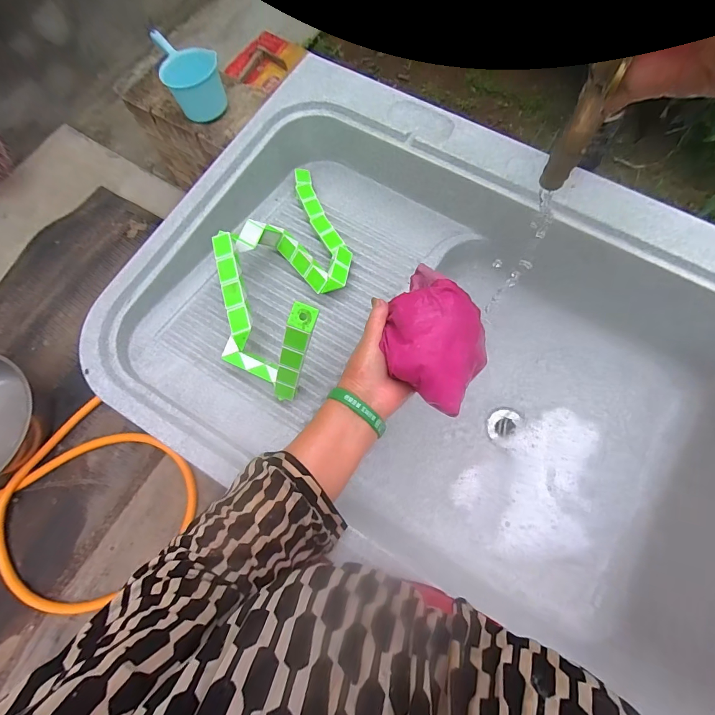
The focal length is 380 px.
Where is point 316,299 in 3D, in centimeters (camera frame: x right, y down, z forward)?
(-5.7, -8.0, 51.7)

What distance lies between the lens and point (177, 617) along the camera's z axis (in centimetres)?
22.8

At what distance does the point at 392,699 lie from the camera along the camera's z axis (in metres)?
0.164

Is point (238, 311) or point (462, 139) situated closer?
point (238, 311)

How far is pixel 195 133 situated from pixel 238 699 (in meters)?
1.274

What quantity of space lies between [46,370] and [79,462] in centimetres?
32.8

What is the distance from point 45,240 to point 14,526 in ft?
3.039

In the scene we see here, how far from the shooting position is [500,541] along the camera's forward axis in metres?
0.533

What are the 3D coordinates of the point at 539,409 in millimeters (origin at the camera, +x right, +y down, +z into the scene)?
(288, 82, 593)

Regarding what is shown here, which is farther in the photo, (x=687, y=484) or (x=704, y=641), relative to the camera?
(x=687, y=484)

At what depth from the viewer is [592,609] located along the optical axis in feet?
1.594

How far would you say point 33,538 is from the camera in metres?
1.001

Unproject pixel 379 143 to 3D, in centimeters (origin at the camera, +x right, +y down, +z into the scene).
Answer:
(3.2, -30.6, 53.7)

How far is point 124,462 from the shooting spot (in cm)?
107.3

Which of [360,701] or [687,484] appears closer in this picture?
[360,701]

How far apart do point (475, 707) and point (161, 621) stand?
0.175 metres

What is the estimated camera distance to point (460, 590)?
50.9cm

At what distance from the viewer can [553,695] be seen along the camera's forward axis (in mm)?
183

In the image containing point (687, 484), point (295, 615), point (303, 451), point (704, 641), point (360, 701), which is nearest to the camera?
point (360, 701)

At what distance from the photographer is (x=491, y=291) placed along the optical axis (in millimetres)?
634

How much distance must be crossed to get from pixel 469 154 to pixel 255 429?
450 millimetres

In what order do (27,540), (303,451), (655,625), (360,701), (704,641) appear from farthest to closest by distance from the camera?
(27,540), (655,625), (704,641), (303,451), (360,701)

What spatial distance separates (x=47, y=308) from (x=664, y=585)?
1.649m
